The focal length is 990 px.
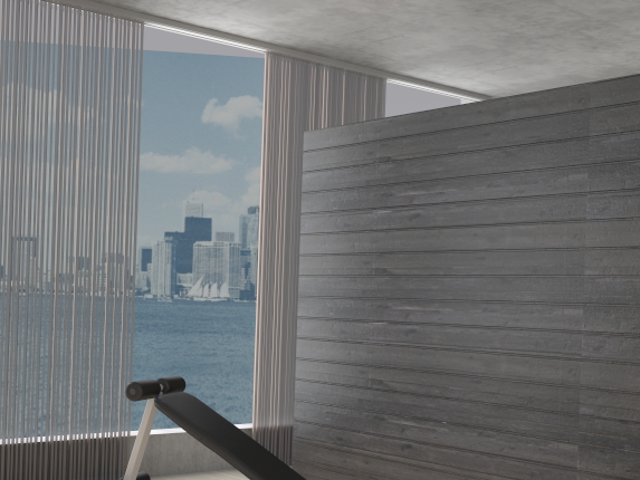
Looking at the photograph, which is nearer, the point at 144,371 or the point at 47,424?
the point at 47,424

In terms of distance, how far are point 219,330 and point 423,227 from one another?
3019 centimetres

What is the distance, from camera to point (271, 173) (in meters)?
6.52

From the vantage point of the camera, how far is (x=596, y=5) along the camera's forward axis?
5.57 metres

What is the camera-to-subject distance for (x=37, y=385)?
17.6ft

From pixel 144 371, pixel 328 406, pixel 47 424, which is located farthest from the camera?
pixel 144 371

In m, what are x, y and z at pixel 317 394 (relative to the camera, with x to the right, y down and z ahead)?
(-0.01, 0.92, 5.85)

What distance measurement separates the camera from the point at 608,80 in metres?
4.57

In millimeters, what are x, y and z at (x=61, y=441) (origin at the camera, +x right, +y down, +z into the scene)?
(-1455, 1136, 5450)

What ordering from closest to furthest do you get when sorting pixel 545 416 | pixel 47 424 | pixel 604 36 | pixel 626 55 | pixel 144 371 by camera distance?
1. pixel 545 416
2. pixel 47 424
3. pixel 604 36
4. pixel 626 55
5. pixel 144 371

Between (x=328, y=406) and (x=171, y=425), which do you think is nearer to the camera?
(x=328, y=406)

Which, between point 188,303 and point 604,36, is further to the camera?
point 188,303

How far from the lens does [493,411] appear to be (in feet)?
16.1

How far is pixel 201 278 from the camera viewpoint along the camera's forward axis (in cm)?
3503

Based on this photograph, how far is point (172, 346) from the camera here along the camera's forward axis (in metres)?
34.7

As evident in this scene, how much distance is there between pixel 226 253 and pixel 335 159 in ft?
97.1

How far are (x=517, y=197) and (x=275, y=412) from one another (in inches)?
96.1

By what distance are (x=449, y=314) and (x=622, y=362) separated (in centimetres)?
100

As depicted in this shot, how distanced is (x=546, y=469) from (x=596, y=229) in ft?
3.72

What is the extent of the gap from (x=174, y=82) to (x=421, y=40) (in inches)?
1171

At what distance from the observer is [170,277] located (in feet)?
114

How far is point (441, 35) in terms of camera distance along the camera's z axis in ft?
20.4

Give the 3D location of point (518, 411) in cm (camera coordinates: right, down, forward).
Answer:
(95, 82, 478)
